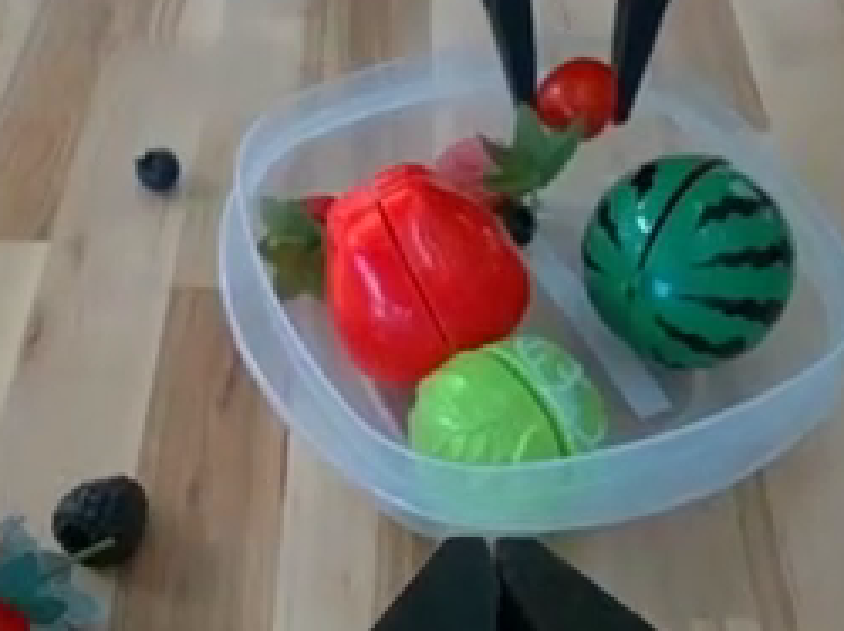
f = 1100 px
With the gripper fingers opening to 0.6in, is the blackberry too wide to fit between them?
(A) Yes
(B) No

A

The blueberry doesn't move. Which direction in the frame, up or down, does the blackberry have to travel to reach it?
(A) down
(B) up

B

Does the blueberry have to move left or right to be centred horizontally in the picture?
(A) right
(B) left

A

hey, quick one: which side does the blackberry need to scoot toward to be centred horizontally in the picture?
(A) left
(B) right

B

